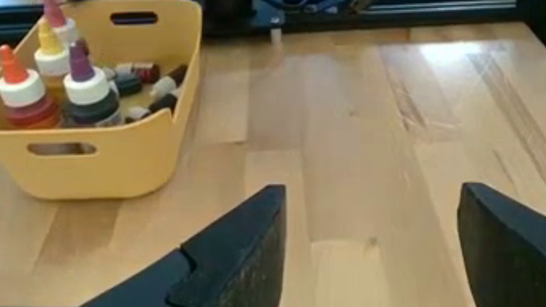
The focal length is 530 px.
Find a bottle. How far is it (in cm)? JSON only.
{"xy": [91, 110], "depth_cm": 35.9}
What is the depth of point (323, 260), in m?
0.351
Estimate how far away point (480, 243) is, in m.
0.091
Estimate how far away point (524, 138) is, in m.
0.452
